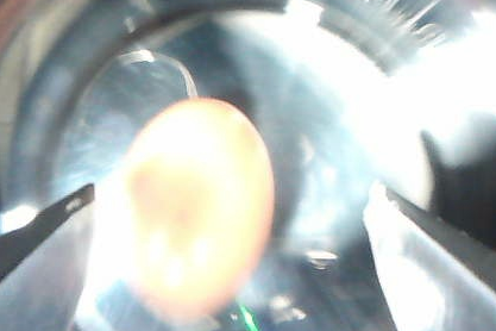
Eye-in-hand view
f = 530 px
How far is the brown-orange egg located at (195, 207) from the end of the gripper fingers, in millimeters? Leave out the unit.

10

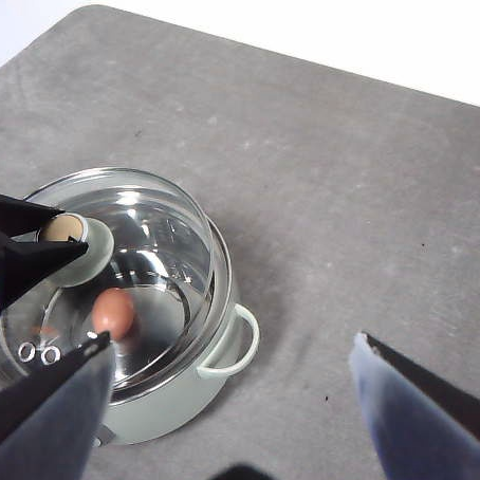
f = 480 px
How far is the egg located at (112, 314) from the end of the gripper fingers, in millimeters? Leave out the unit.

370

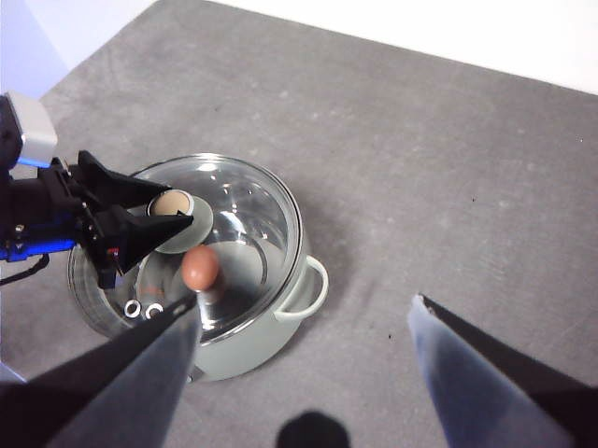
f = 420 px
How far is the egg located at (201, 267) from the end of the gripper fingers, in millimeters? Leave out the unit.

370

